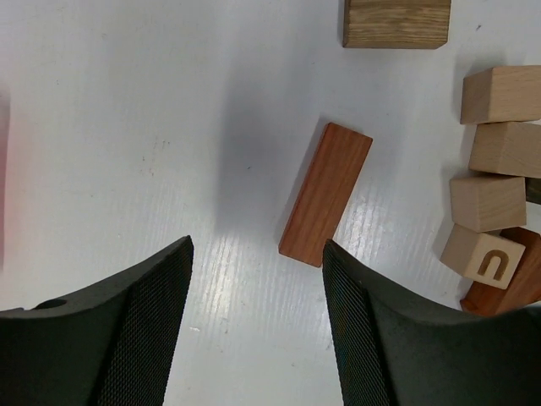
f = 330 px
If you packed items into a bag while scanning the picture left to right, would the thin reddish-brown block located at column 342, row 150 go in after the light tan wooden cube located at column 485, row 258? No.
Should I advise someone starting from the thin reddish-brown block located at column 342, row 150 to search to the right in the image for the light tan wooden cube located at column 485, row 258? Yes.
